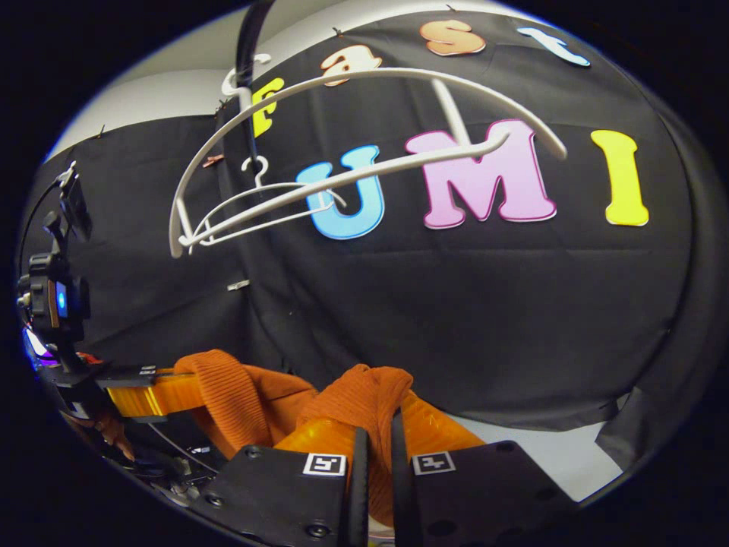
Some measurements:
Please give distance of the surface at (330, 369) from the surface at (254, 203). approx. 0.920 m
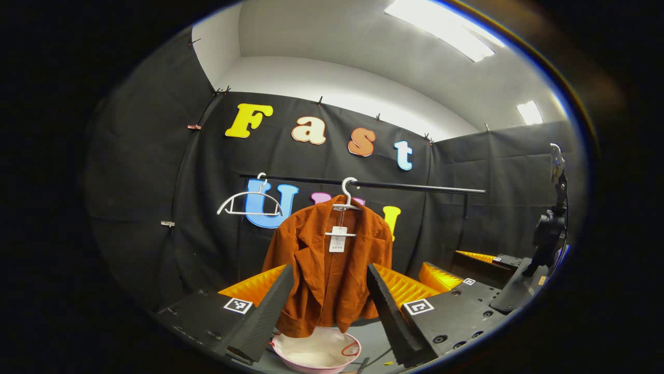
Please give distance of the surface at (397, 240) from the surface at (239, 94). approx. 1.801 m
